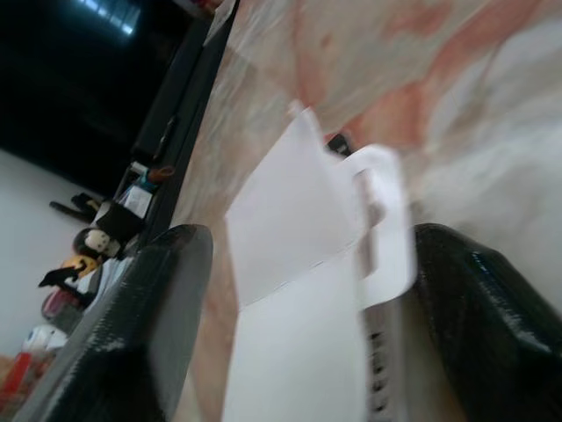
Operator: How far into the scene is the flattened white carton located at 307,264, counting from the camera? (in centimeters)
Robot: Somewhere near 13.7 cm.
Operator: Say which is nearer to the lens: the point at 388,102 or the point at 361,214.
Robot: The point at 361,214, I think.
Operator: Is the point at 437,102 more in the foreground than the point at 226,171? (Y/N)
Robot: Y
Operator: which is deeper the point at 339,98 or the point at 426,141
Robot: The more distant is the point at 339,98.
